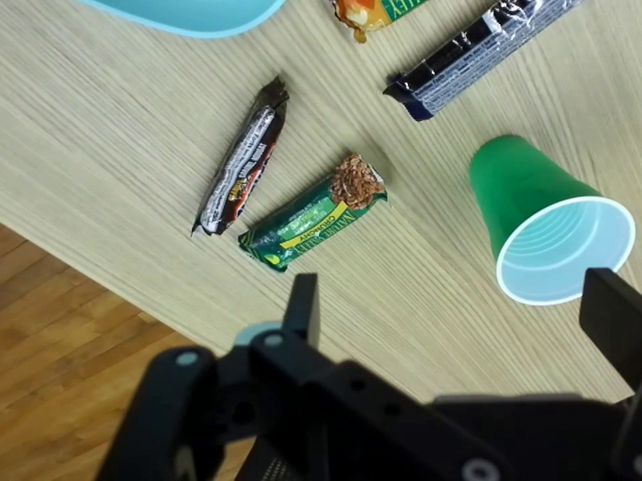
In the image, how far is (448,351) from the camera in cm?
54.7

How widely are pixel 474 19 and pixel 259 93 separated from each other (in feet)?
0.51

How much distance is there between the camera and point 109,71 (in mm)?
343

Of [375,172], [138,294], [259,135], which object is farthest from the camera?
[138,294]

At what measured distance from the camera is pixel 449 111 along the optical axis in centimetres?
36.8

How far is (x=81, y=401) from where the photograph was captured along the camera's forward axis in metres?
1.72

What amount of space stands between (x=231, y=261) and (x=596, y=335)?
0.34 m

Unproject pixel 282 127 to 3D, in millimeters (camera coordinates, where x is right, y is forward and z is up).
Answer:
(-28, 372, 85)

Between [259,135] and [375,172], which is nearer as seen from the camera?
[259,135]

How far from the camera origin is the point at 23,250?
131.8 cm

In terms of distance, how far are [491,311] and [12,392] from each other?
1.71 metres

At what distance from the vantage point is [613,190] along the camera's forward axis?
418 mm

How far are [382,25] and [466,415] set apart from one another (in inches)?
10.93

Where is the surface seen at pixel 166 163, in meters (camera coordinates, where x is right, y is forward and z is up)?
(-0.117, 0.386, 0.059)

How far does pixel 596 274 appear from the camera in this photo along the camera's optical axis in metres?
0.15

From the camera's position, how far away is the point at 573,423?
0.290 feet

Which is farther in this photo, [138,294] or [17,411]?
[17,411]

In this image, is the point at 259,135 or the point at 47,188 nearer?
the point at 259,135

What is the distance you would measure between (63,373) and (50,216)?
142.4 cm

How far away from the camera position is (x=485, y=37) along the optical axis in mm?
317

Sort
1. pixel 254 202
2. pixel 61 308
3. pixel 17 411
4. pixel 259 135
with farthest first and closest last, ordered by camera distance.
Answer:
pixel 17 411 → pixel 61 308 → pixel 254 202 → pixel 259 135

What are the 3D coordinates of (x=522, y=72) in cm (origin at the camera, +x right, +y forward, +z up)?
(14.9, 35.1, 12.4)

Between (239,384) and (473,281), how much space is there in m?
0.40
